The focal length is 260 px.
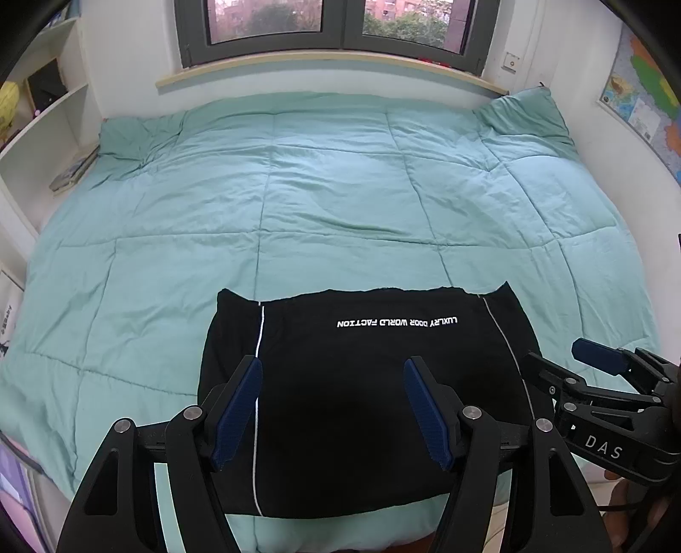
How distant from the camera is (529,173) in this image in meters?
0.565

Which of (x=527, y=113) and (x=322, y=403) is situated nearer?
(x=322, y=403)

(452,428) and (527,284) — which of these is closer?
(452,428)

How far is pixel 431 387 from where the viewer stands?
0.091 meters

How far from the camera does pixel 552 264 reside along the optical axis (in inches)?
18.28

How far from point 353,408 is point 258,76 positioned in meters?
0.968

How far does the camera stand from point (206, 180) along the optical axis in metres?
0.559

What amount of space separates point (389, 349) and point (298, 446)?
0.159m

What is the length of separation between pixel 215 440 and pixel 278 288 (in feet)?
1.295

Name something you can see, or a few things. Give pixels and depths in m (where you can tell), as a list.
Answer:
- map (643, 98)
- black garment (366, 383): 0.290 m
- teal quilt (341, 204): 0.551 m
- window sill (323, 56)

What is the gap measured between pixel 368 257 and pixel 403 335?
206 millimetres

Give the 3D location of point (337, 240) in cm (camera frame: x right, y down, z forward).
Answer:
(0.4, -9.7, 50.6)

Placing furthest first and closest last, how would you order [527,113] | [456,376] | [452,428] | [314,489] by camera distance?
1. [527,113]
2. [456,376]
3. [314,489]
4. [452,428]

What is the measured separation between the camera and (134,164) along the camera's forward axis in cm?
61.7

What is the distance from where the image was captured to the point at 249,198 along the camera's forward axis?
0.542m

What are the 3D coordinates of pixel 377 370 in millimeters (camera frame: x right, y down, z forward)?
(50, 94, 298)

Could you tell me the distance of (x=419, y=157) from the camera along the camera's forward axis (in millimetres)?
656

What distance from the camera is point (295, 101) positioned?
70.5 centimetres
